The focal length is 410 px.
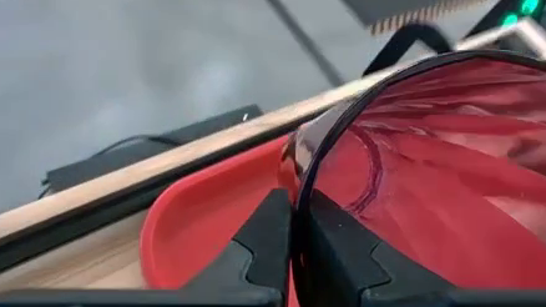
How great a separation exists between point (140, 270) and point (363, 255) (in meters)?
0.300

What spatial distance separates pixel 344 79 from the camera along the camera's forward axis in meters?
1.833

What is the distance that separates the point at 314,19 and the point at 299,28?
0.125 m

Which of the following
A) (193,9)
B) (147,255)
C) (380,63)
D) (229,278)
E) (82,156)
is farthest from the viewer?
(193,9)

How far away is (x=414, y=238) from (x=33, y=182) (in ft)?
4.277

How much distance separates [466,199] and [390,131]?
0.037 meters

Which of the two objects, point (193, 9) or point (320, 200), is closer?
point (320, 200)

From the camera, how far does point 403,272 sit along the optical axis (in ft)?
0.211

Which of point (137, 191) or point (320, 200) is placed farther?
point (137, 191)

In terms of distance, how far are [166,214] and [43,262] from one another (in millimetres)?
101

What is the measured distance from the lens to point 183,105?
4.910ft

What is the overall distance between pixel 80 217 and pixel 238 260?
0.983 ft

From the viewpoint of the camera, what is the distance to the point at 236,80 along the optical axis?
163.3cm

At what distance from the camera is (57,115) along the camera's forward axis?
1.324 m

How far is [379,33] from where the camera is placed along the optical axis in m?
2.096

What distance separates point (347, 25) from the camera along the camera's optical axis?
2045 mm

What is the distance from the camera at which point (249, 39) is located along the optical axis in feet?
5.852

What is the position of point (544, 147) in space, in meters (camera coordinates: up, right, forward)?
(0.002, 0.092, 0.139)

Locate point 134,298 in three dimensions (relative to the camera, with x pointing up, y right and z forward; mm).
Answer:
(-13, -12, 35)

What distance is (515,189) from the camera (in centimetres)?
14.5

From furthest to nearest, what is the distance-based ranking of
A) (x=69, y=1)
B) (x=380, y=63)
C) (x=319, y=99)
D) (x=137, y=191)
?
(x=69, y=1)
(x=380, y=63)
(x=319, y=99)
(x=137, y=191)

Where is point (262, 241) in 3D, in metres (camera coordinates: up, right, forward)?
(-0.016, -0.002, 0.074)

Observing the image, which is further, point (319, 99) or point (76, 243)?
point (319, 99)
